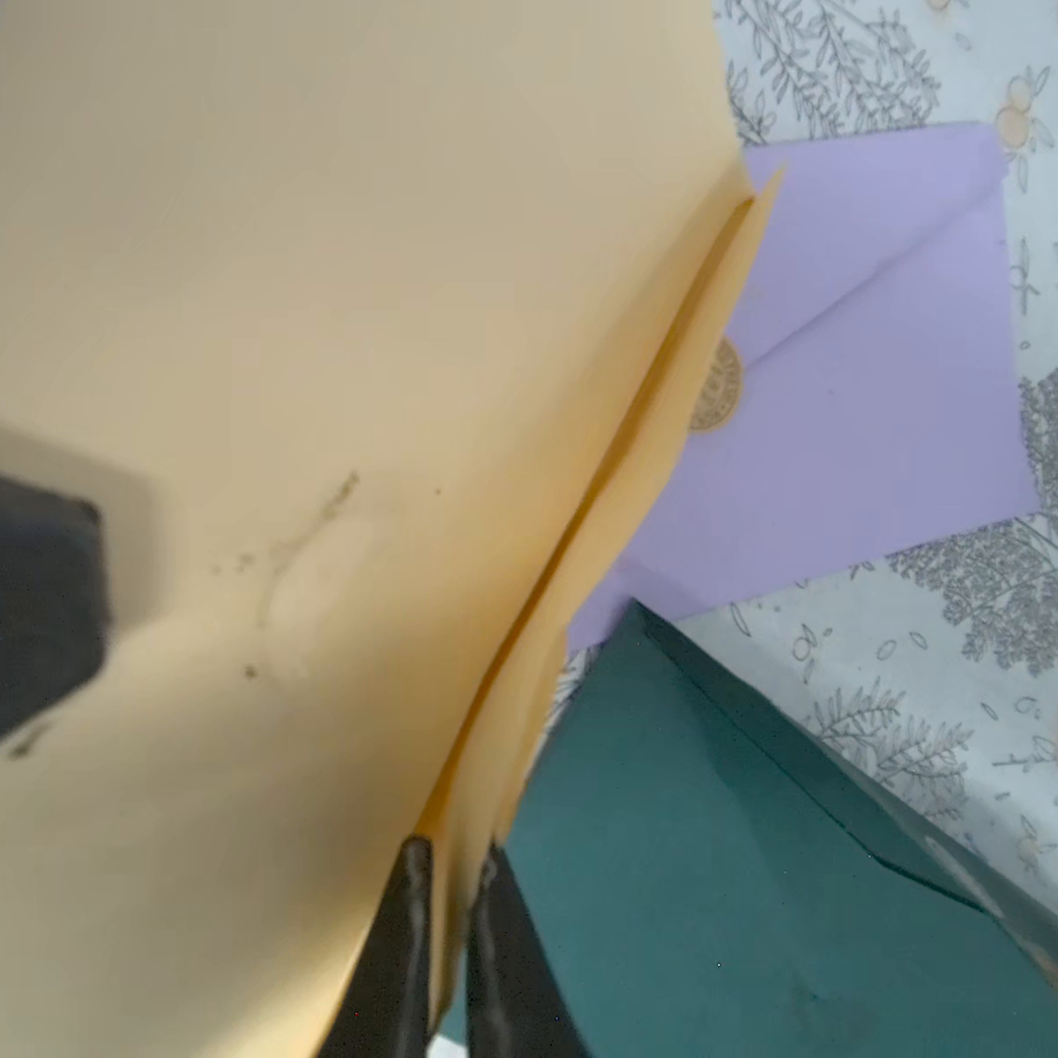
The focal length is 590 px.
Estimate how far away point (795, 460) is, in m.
0.164
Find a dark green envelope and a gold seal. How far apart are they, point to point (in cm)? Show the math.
Dark green envelope: pixel (754, 905), depth ≈ 16.4 cm
Gold seal: pixel (718, 398), depth ≈ 15.7 cm
Offset across the image ≈ 13.0 cm
Depth offset = 16.4 − 15.7 = 0.7 cm
Distance = √(offset across the image² + depth offset²) = √(13.0² + 0.7²) = 13.0 cm
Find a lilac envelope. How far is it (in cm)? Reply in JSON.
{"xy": [866, 457], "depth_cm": 16.9}
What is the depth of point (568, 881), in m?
0.151
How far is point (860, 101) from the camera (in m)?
0.166
